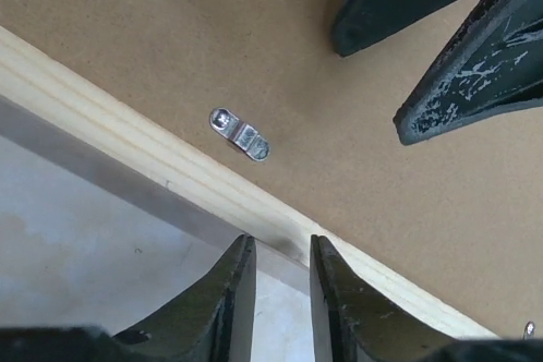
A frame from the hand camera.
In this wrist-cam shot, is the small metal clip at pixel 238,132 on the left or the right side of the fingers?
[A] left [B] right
A

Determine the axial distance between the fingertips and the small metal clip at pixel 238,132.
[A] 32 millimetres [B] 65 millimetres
A

